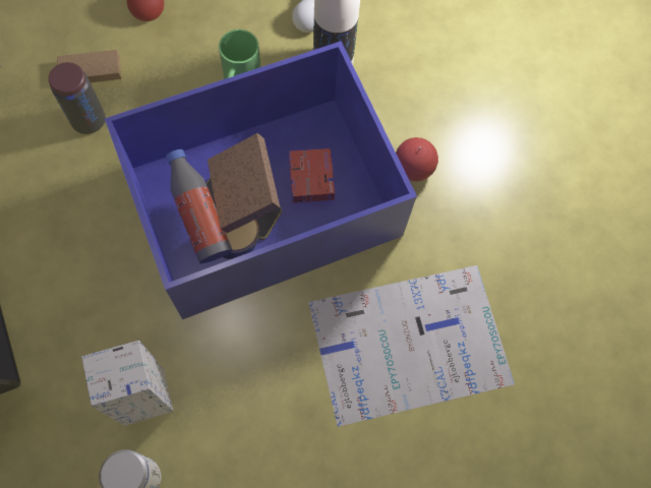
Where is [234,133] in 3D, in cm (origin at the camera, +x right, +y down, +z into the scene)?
(-16.4, -19.9, 138.0)

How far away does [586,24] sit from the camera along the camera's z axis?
149.1 centimetres

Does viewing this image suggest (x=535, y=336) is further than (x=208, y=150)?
No

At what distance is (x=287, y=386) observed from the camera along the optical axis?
1229mm

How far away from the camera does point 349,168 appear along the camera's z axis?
1.364 metres

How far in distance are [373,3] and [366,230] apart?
0.527 meters

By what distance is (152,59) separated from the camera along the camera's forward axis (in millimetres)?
1434

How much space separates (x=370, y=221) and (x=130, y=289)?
1.377 ft

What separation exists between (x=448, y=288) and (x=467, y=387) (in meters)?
0.170

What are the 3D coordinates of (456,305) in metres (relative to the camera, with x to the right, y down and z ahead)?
(0.220, 0.104, 1.284)

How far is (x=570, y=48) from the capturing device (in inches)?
57.92

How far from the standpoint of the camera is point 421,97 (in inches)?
56.03

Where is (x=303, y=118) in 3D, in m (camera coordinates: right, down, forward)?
(-0.040, -0.229, 1.397)

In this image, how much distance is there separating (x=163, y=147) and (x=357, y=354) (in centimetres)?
48.7

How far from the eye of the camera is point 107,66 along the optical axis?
1.401 m

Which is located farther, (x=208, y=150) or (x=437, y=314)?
(x=208, y=150)

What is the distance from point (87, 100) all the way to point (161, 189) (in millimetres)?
191

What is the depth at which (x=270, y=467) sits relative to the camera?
1.185 m

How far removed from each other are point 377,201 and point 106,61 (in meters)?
0.560

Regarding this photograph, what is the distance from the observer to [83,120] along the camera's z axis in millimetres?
1325
